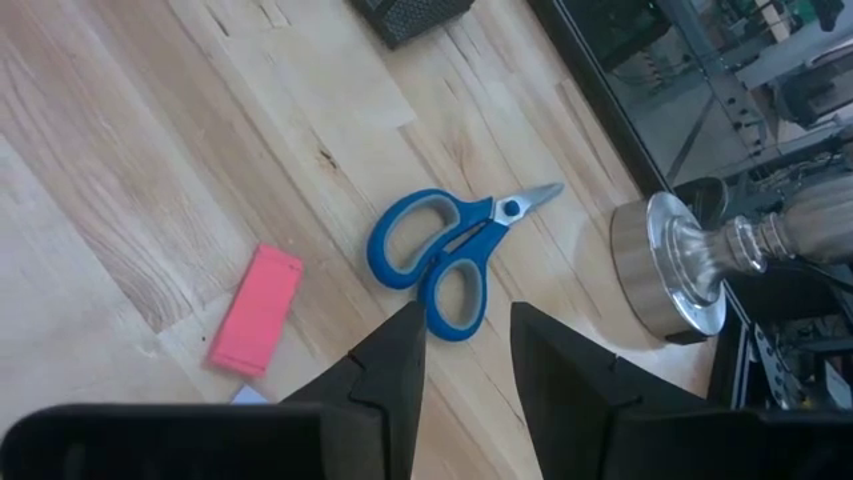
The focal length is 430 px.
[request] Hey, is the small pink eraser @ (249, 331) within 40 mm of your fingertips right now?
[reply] no
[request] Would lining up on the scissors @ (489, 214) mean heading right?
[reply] yes
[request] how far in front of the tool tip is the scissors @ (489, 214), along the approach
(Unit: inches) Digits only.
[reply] 5.9
